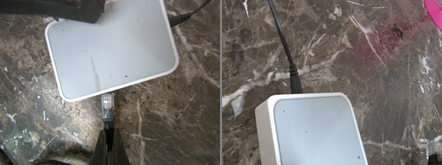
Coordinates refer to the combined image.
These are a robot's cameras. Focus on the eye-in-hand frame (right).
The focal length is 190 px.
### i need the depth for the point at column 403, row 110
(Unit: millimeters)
238 mm

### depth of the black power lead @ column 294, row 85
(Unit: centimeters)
13.9 cm

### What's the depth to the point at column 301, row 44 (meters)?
0.166 m

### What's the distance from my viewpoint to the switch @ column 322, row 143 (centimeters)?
11.9 cm

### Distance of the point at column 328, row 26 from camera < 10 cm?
No

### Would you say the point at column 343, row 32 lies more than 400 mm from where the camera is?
No

